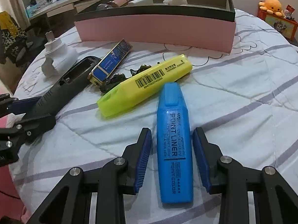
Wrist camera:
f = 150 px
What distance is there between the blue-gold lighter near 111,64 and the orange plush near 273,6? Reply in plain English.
Going straight from the blue-gold lighter near 111,64 to the orange plush near 273,6 covers 45.3 inches.
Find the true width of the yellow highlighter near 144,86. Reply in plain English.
A gripper closing on the yellow highlighter near 144,86 needs an opening of about 1.0 inches.
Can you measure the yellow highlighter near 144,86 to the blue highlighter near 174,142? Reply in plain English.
The 3D distance between the yellow highlighter near 144,86 and the blue highlighter near 174,142 comes to 2.5 inches.
